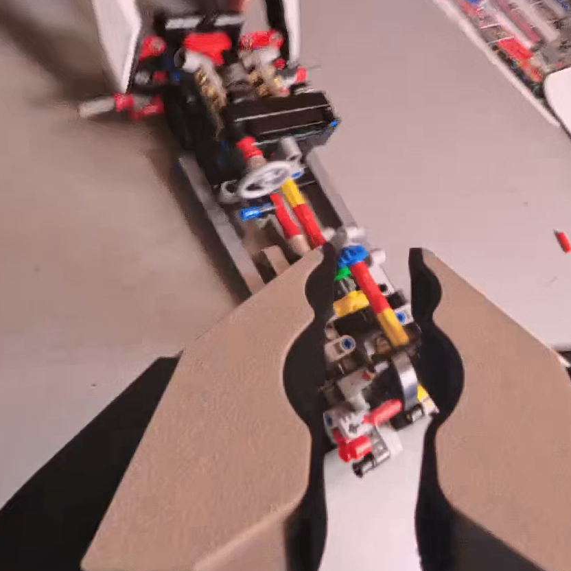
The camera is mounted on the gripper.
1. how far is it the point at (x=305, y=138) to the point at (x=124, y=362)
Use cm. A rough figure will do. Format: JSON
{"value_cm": 12}
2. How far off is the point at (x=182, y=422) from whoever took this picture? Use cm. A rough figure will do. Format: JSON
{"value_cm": 9}
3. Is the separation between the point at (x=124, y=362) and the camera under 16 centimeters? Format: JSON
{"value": false}
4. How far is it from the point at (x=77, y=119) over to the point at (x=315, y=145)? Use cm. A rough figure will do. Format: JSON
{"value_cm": 11}
